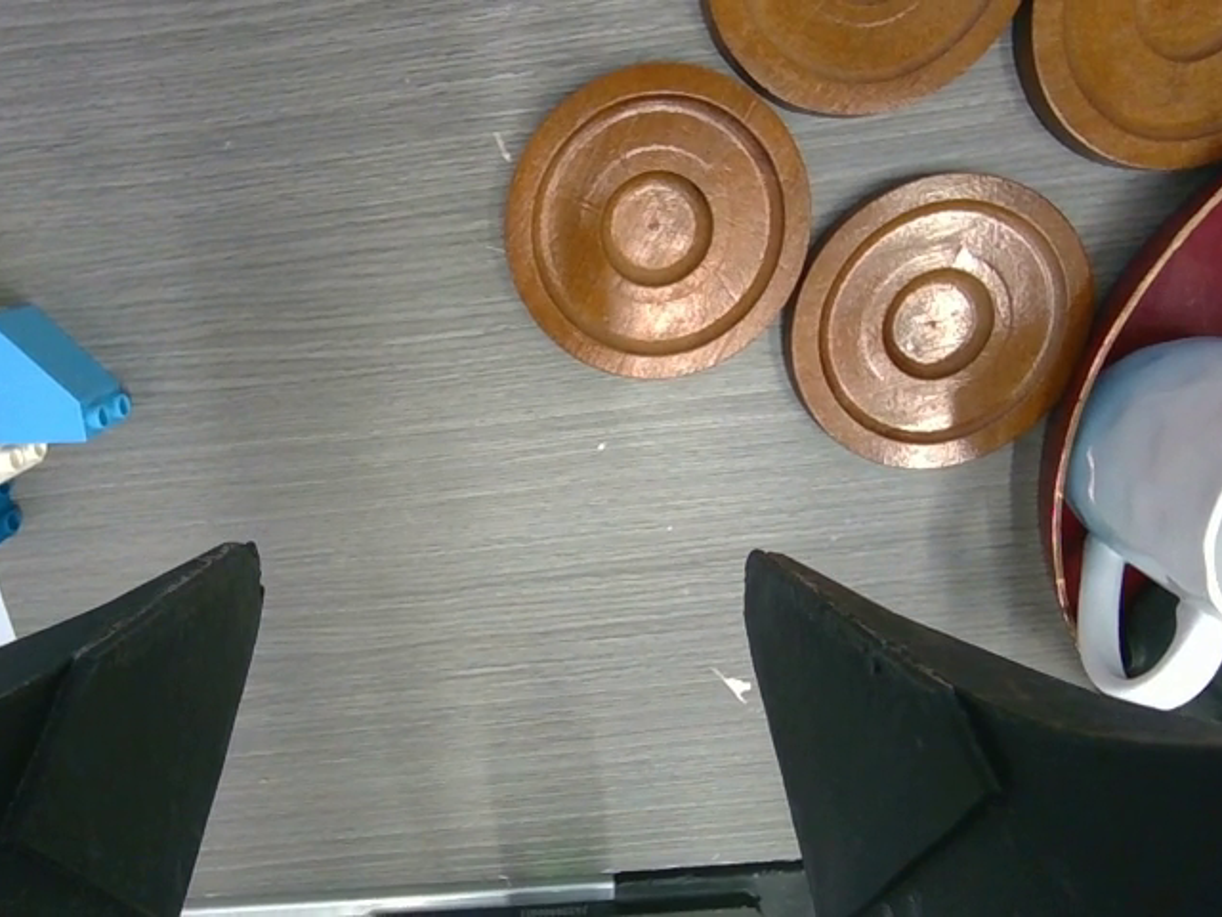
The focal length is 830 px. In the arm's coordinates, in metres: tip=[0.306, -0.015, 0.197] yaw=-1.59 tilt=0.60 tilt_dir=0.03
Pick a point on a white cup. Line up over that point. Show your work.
White cup: at (1196, 463)
Where the gripper would land: (521, 385)
Gap right in the image: about 0.205 m
Gap up in the image: about -0.007 m
Image right, in the arm's axes = (cos(yaw), sin(yaw)) = (cos(-1.59), sin(-1.59)) = (-0.019, -1.000)
Image up, in the arm's axes = (-sin(yaw), cos(yaw)) = (1.000, -0.019)
Move = gap right * image right + gap up * image up = 0.205 * (-0.019, -1.000) + (-0.007) * (1.000, -0.019) = (-0.011, -0.205) m
Target = tip + move = (0.306, -0.015) + (-0.011, -0.205) = (0.295, -0.220) m
Distance to move = sqrt((-0.011)^2 + (-0.205)^2) = 0.205 m
Already lined up (within 0.02 m)? 0.205 >= 0.02, so no
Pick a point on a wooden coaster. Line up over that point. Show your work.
Wooden coaster: at (657, 228)
Where the gripper would land: (521, 385)
Gap right in the image: about 0.049 m
Gap up in the image: about 0.060 m
Image right, in the arm's axes = (cos(yaw), sin(yaw)) = (cos(-1.59), sin(-1.59)) = (-0.019, -1.000)
Image up, in the arm's axes = (-sin(yaw), cos(yaw)) = (1.000, -0.019)
Move = gap right * image right + gap up * image up = 0.049 * (-0.019, -1.000) + 0.060 * (1.000, -0.019) = (0.059, -0.050) m
Target = tip + move = (0.306, -0.015) + (0.059, -0.050) = (0.365, -0.065) m
Distance to move = sqrt(0.059^2 + (-0.050)^2) = 0.077 m
Already lined up (within 0.02 m)? 0.077 >= 0.02, so no
